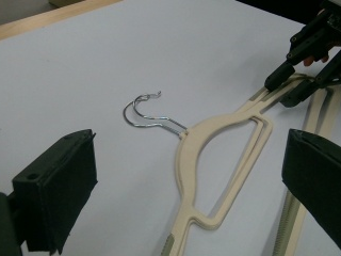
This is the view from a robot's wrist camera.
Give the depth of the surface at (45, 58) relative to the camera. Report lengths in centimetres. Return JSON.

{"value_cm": 33.3}

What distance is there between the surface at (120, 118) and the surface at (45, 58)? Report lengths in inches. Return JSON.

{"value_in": 6.6}

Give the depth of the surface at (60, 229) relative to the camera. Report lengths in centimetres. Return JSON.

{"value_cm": 6.9}

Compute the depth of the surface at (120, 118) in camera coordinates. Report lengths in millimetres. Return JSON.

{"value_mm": 267}

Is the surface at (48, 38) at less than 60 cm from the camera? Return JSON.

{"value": true}

